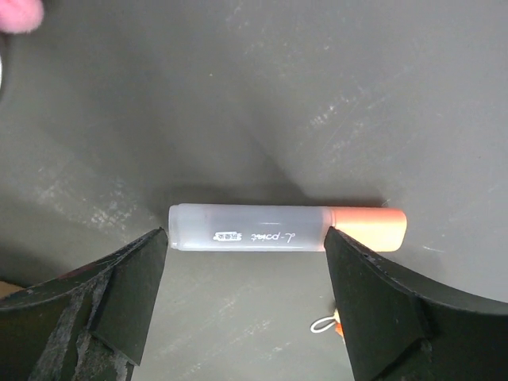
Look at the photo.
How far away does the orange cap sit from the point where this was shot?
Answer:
16 centimeters
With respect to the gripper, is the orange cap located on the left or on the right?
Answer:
Right
